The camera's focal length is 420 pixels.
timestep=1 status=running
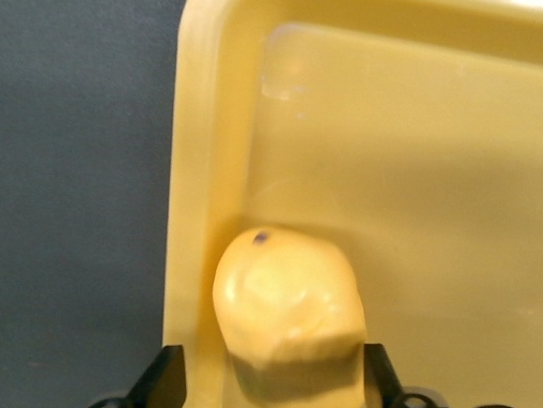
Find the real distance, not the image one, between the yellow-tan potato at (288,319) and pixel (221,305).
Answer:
2.7 cm.
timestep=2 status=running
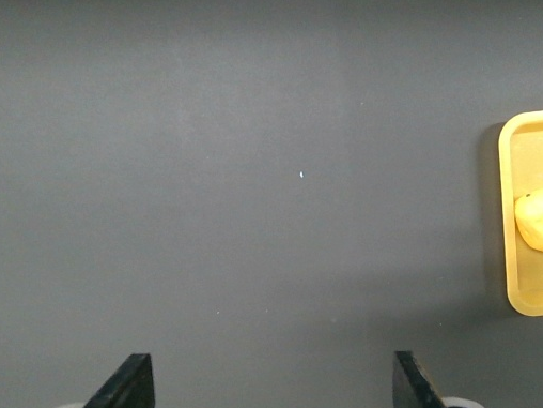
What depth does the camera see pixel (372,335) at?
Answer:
55.7 cm.
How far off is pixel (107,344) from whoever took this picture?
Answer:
58.6 cm.
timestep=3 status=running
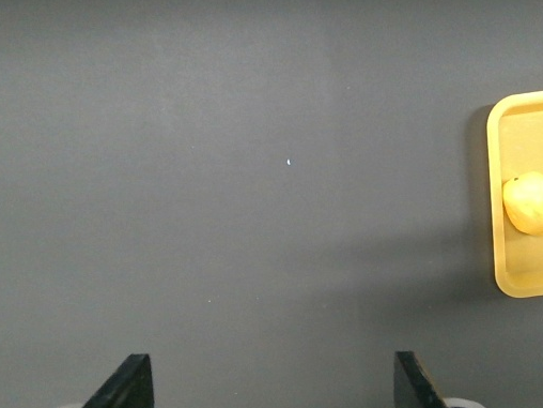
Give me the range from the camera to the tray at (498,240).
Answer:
52.0 cm.
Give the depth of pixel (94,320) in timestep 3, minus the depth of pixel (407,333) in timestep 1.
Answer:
39.5 cm.
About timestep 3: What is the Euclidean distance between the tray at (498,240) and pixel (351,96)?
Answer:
26.9 cm.
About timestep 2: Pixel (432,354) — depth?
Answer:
55.2 cm.
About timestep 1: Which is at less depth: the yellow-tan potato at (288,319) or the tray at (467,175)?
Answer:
The yellow-tan potato.
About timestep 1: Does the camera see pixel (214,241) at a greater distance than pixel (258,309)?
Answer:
Yes.
